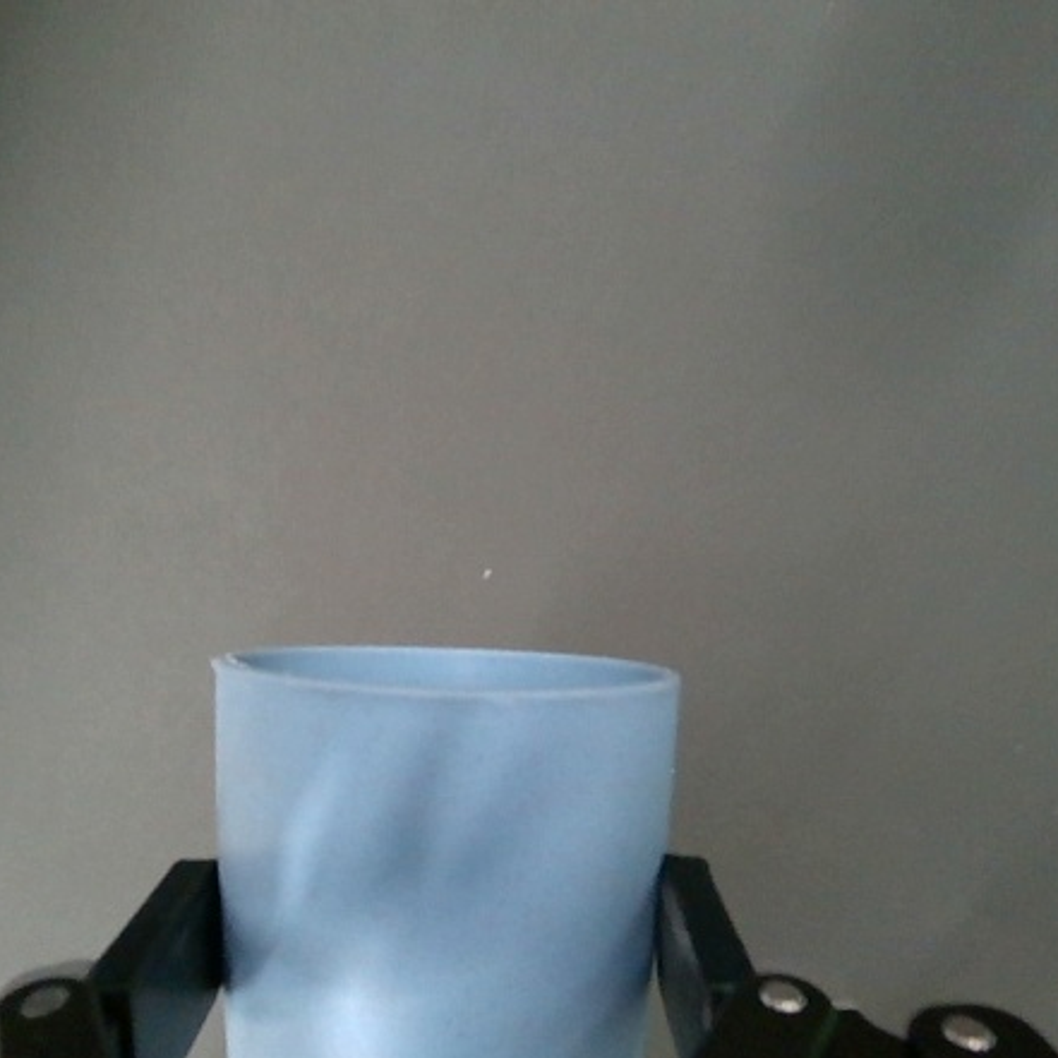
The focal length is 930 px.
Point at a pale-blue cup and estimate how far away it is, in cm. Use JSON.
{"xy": [445, 814], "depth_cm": 12.5}
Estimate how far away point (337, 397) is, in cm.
45.7
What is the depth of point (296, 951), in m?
0.133
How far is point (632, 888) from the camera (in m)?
0.139
